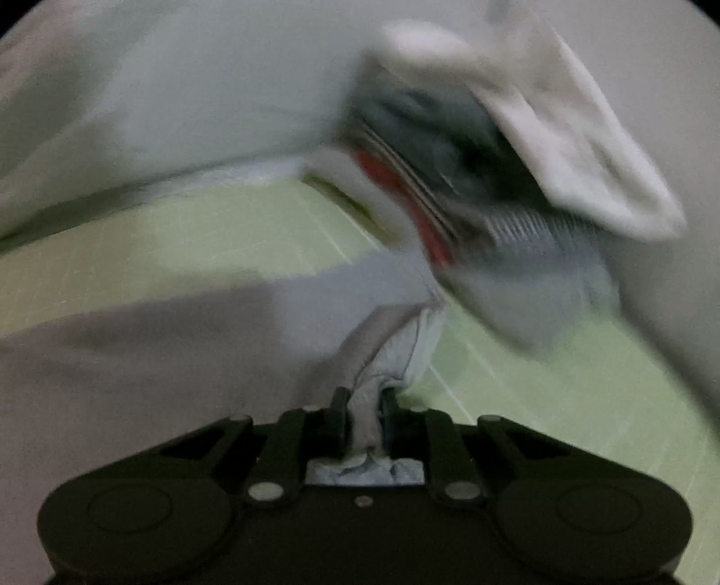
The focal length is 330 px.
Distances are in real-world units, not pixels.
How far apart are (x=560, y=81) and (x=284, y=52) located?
312 millimetres

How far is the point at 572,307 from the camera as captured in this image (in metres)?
0.242

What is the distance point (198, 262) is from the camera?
0.269 metres

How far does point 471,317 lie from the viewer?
0.856ft

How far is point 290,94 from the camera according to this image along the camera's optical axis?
34.6cm

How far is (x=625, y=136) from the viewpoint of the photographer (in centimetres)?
16.8

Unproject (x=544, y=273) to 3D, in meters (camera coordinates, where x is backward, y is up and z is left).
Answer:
(-0.255, 0.034, -0.149)

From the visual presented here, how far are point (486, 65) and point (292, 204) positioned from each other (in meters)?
0.264

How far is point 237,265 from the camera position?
0.273 meters

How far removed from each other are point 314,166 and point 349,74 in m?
0.140

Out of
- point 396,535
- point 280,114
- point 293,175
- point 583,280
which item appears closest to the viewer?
point 396,535

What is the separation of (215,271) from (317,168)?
0.660 feet

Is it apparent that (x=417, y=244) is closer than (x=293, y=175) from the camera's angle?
Yes

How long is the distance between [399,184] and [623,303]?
1.007ft

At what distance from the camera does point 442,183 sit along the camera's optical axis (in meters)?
0.235

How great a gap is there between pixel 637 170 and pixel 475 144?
13.5 cm

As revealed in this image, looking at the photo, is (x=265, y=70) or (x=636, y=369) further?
(x=265, y=70)

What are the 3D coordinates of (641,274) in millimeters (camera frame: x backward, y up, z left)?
(-308, 49, -335)

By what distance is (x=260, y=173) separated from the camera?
0.406m

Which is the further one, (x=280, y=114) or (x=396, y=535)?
(x=280, y=114)

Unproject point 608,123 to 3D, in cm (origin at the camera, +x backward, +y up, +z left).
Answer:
(-15.8, 13.1, -16.5)

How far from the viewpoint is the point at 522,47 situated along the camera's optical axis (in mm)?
150

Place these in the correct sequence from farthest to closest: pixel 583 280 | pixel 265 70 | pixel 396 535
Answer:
pixel 265 70
pixel 583 280
pixel 396 535
